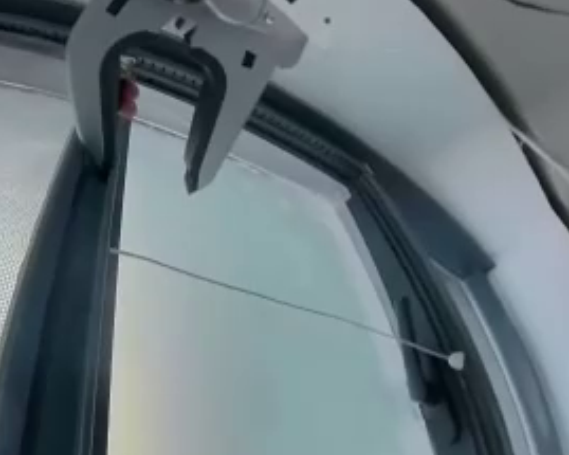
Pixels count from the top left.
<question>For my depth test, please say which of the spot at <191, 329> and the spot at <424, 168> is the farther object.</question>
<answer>The spot at <424, 168> is farther.</answer>
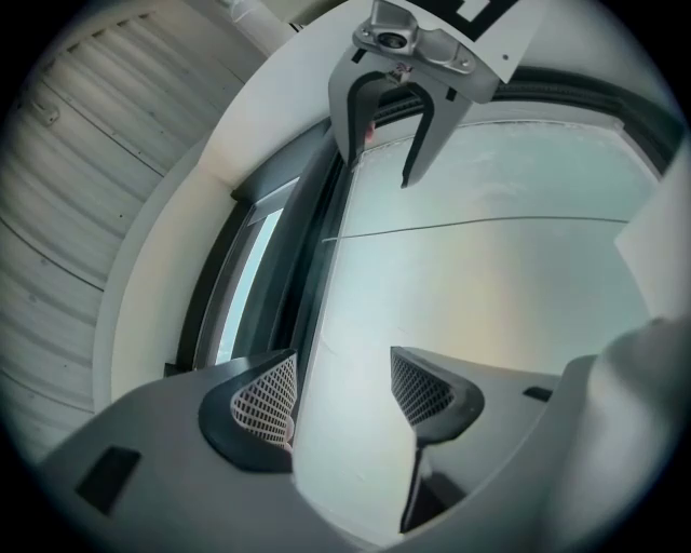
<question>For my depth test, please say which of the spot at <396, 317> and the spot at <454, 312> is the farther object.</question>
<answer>The spot at <396, 317> is farther.</answer>
